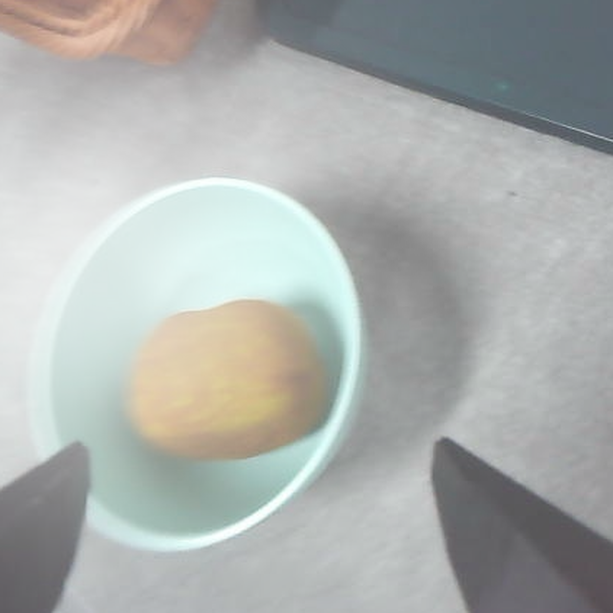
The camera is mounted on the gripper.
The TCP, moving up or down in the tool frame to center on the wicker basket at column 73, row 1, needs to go 10 centimeters up.
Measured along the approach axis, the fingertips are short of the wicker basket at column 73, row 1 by 28 centimeters.
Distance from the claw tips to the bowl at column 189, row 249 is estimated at 15 centimeters.
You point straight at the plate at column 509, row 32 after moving 9 centimeters right and 8 centimeters up.
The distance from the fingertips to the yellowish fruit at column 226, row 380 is 9 centimeters.
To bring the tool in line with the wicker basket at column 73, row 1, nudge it left.
